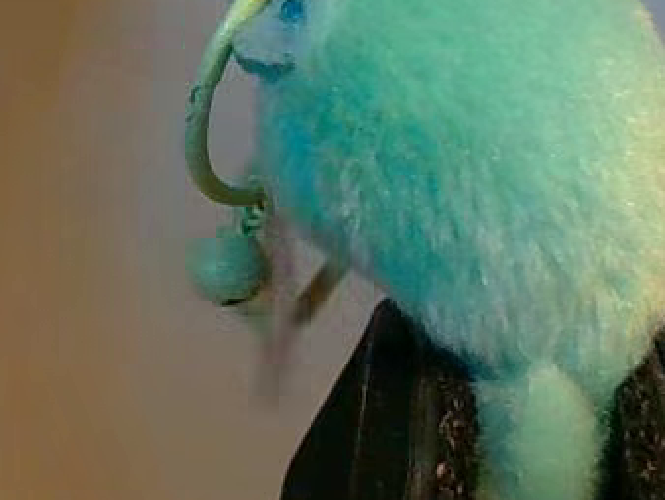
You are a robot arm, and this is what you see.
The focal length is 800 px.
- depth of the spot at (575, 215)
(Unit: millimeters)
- Around 71 mm.
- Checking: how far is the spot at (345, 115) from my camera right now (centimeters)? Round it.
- Around 8 cm.
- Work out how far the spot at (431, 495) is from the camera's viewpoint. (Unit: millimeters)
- Around 69 mm.
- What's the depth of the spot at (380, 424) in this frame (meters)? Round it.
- Around 0.07 m.
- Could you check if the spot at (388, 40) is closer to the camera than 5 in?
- Yes.
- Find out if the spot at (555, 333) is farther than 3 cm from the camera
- Yes.
